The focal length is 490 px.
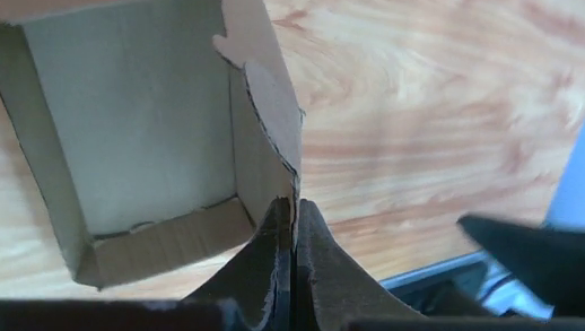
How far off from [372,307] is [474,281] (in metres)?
0.520

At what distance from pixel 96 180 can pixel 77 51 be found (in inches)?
2.44

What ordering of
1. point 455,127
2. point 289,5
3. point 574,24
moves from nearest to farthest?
1. point 289,5
2. point 455,127
3. point 574,24

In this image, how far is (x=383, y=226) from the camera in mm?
406

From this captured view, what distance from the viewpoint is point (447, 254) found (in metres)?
0.506

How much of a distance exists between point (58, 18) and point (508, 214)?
0.529 metres

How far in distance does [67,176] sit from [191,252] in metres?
0.068

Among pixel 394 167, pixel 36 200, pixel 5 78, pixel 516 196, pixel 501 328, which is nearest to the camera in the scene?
pixel 501 328

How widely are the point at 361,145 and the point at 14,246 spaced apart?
0.727 feet

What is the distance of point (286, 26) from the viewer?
26.4 centimetres

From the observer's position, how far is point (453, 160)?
439mm

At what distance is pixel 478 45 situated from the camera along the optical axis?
1.282 feet

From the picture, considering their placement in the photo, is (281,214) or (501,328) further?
(281,214)

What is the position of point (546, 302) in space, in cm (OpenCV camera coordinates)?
(15.0, 8.1, 28.8)

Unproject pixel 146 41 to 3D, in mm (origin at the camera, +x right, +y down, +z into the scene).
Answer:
(-61, -52, 204)

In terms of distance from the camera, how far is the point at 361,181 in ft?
1.191

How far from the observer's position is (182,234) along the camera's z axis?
251mm

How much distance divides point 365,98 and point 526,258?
0.139 metres

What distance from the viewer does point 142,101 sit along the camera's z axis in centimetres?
21.7

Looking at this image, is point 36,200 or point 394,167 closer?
point 36,200

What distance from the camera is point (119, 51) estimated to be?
0.202 m

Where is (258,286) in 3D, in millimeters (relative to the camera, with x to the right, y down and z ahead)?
(-6, 20, 83)

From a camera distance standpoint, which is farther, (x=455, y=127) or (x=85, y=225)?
(x=455, y=127)
